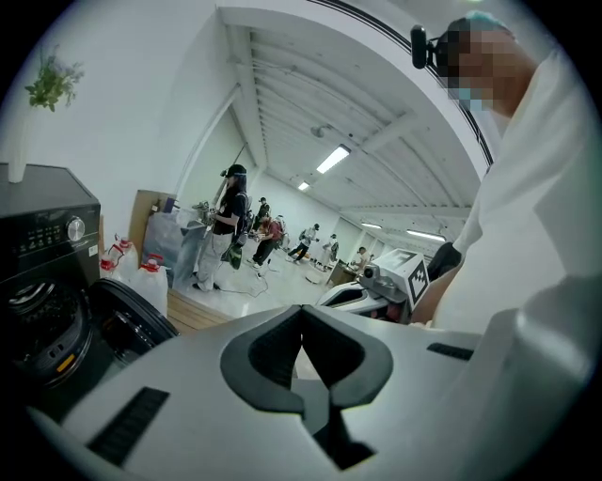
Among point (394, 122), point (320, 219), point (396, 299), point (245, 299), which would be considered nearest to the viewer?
point (396, 299)

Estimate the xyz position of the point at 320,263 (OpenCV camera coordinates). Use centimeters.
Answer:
(62.0, 79.7, 441.3)

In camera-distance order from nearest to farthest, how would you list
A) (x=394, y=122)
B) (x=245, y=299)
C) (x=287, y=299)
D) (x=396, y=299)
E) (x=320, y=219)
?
(x=396, y=299) < (x=394, y=122) < (x=245, y=299) < (x=287, y=299) < (x=320, y=219)

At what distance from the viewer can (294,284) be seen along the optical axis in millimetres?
3230

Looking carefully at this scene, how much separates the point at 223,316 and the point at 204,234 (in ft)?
3.367

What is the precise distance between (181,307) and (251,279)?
1.514 meters

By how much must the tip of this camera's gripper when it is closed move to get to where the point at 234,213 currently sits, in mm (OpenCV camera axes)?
(-722, -322, 1330)

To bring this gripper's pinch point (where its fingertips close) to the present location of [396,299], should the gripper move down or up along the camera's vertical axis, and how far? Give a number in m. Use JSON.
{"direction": "down", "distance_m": 0.034}

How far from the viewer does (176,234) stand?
1.135 metres

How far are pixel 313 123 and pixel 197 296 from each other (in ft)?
9.725

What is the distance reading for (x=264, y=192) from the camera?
428.4 centimetres

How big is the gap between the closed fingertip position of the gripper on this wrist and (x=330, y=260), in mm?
4445

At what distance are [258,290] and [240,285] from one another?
31.5 cm

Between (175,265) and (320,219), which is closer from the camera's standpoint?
(175,265)

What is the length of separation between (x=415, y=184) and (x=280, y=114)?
2.641 metres

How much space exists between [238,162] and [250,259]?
8.105 ft

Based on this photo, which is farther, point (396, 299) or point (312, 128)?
point (312, 128)

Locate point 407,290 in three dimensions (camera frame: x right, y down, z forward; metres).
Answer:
(0.157, 0.077, 0.172)

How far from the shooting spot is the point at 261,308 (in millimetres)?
1882

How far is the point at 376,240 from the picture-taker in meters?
4.550

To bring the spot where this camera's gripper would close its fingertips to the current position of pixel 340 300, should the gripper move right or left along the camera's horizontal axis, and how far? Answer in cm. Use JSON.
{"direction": "right", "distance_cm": 5.9}

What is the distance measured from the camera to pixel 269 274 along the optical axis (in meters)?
3.078

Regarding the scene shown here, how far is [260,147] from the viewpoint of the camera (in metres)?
3.437

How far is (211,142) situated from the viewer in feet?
5.712

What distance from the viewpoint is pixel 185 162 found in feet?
4.336

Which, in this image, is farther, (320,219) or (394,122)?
(320,219)

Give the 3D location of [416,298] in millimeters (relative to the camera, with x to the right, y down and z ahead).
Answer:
(184, 96, 179)
